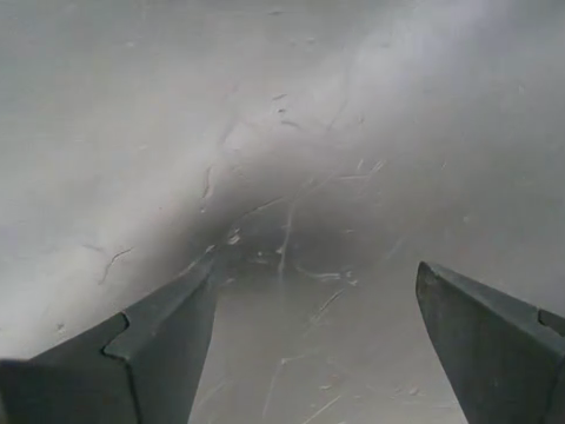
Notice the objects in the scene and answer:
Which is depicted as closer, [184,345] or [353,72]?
[184,345]

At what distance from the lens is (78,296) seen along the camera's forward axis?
0.556 feet

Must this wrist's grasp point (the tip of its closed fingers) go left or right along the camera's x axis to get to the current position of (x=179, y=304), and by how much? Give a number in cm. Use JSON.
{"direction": "left", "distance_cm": 3.2}

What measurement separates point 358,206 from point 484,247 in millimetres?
70

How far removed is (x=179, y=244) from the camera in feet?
0.571

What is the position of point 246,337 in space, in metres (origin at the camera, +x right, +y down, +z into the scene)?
(-0.017, 0.059, 0.179)

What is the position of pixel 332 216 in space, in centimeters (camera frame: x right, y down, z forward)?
(2.4, 0.2, 18.2)

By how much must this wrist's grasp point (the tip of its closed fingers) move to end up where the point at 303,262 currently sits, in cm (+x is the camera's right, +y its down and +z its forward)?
(-0.1, 0.4, 7.2)

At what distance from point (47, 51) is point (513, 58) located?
221 millimetres

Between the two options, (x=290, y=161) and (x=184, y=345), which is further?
(x=290, y=161)

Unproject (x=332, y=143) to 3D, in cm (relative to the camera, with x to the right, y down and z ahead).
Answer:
(2.4, -3.3, 18.1)

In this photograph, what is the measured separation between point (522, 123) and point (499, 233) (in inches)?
2.27

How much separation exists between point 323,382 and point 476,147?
0.455 ft

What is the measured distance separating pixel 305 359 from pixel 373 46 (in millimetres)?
154

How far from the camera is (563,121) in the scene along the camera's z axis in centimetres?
19.6

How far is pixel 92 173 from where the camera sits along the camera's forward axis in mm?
169

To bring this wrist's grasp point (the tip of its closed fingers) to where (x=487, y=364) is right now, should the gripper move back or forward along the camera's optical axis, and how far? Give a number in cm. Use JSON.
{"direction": "back", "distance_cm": 3.4}

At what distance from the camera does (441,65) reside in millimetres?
187

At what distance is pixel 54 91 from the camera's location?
6.52 inches

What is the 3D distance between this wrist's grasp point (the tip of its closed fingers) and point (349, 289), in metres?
0.080

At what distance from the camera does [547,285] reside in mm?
198

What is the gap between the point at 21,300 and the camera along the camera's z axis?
0.167 m

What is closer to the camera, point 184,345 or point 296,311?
point 184,345

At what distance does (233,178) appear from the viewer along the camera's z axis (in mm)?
176

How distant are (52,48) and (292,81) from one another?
106 millimetres
